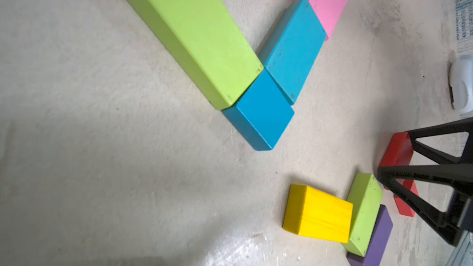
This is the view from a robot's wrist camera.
Any idea how wide the teal block near (259, 115) is (inches)? Reply in plain English.
Answer: Close to 1.2 inches.
how far apart the yellow block near (318, 215) and the teal block near (259, 115)
(Unit: inches) Reply in plain English.
Answer: Close to 2.8 inches.
Looking at this photo, what's the depth of the teal block near (259, 115) (inches)? Reply in plain English.
Answer: Looks like 4.4 inches.
the depth at the yellow block near (318, 215) (inches)? Reply in plain English.
Answer: 5.5 inches or so.
